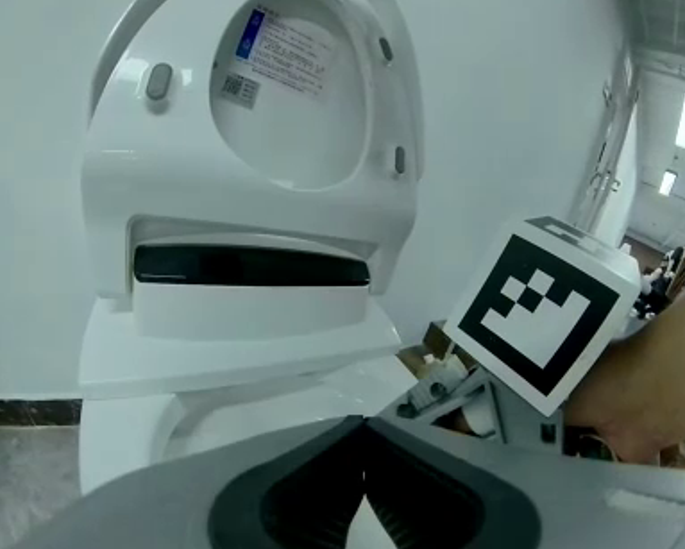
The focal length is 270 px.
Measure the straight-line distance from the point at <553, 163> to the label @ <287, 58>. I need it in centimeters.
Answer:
It's about 131.0 cm.
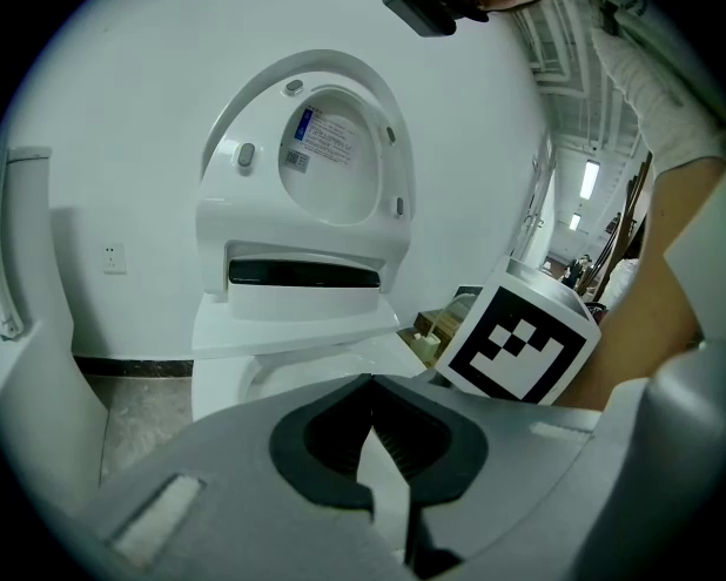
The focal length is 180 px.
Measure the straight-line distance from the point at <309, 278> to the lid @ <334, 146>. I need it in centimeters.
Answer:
It's about 29.2 cm.
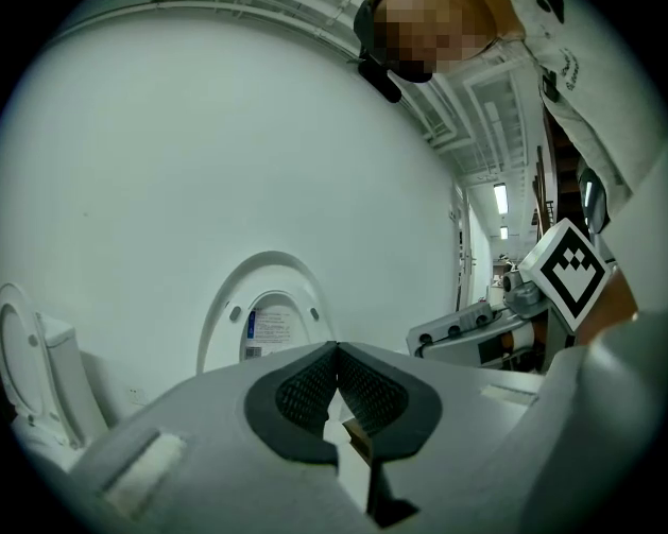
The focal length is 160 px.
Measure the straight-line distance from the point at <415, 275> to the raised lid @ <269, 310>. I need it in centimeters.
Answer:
It's about 100.3 cm.
